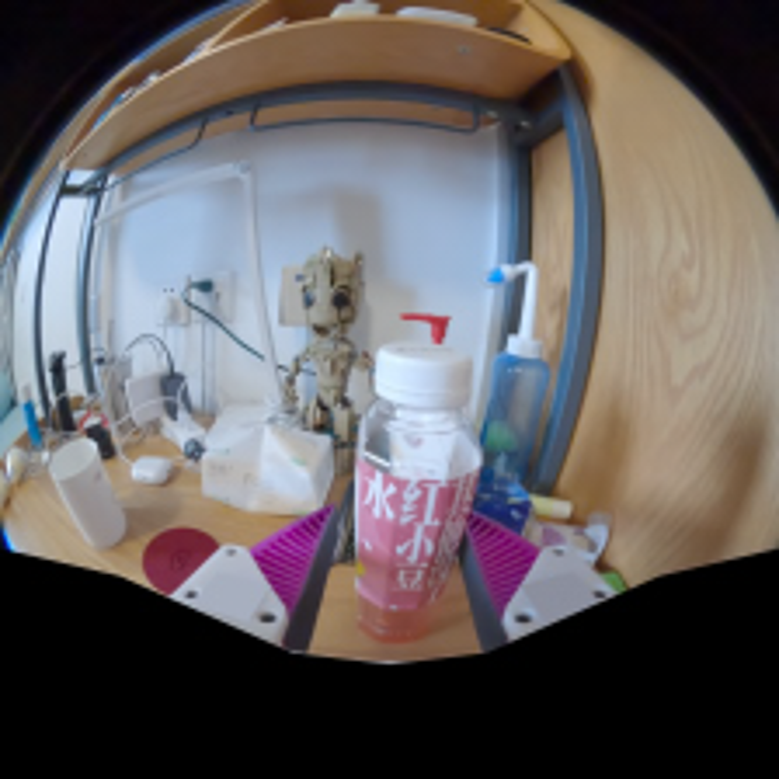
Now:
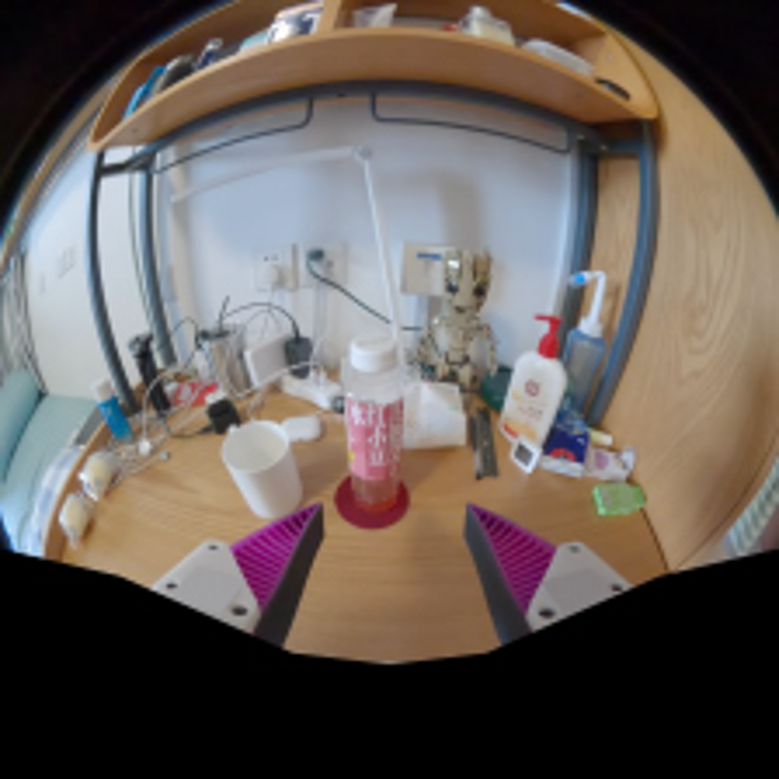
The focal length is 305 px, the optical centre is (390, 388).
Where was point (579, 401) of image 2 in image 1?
[518, 458]
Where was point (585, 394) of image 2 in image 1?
[528, 447]
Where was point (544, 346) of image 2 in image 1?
hidden
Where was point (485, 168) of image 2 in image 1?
[390, 178]
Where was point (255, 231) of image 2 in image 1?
[161, 262]
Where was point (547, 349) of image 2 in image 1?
hidden
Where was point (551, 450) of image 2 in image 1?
hidden
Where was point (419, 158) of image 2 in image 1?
[316, 174]
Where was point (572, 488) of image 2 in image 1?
hidden
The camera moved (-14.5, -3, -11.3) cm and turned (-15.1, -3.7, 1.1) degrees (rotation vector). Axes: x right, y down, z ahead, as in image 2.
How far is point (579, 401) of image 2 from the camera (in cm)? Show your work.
Same point in image 1: (518, 458)
Lens distortion: too large to triangulate
Depth ≈ 41.9 cm
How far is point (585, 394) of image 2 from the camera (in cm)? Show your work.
Same point in image 1: (528, 447)
Lens distortion: too large to triangulate
Depth ≈ 41.3 cm
